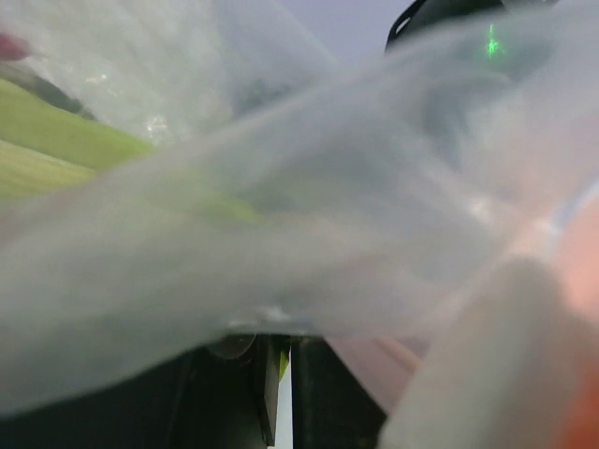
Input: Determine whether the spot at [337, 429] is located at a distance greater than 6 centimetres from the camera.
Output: Nope
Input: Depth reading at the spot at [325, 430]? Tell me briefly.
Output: Roughly 2.9 centimetres from the viewpoint.
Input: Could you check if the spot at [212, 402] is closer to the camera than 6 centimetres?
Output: Yep
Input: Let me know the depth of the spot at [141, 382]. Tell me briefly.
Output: Close to 3.2 centimetres.
